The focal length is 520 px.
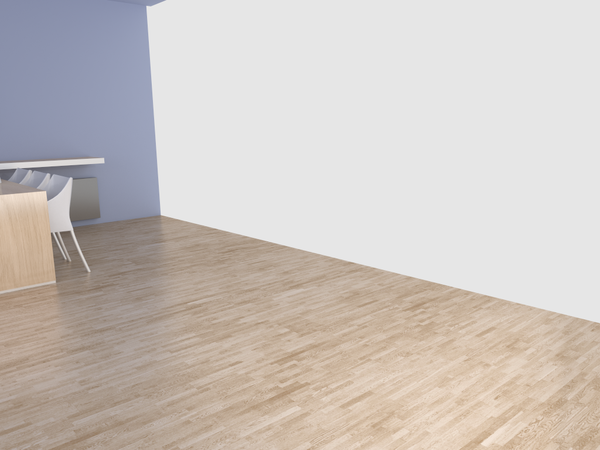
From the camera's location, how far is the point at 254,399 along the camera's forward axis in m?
2.25

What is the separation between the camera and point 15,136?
5808 mm

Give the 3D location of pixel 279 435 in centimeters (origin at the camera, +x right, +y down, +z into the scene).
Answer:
(-8, 81, 199)

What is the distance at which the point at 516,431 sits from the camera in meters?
1.99

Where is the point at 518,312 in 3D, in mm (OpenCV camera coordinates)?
(1356, 544, 3228)

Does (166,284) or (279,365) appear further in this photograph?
(166,284)

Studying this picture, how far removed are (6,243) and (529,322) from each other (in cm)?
358

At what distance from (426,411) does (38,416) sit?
1603 mm

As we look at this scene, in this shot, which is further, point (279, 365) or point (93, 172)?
point (93, 172)

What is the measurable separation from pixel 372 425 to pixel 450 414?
1.10 ft

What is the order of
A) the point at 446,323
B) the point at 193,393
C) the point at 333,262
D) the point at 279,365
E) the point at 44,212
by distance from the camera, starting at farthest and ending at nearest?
the point at 333,262 > the point at 44,212 > the point at 446,323 > the point at 279,365 > the point at 193,393

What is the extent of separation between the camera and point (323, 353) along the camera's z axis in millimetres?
2699

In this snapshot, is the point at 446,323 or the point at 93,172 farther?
the point at 93,172

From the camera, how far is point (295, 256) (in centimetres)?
472

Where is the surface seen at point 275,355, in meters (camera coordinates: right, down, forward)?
(-0.13, 0.68, 2.68)

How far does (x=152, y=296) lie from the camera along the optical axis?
12.1 ft

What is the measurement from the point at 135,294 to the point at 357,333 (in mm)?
1693

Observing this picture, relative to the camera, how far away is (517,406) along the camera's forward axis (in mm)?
2161

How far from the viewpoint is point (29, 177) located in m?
5.05

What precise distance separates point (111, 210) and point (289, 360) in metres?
4.73

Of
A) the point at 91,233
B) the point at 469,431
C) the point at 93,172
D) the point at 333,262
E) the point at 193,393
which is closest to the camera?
the point at 469,431

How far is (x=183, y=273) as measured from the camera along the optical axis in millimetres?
4221

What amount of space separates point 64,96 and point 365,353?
5088mm
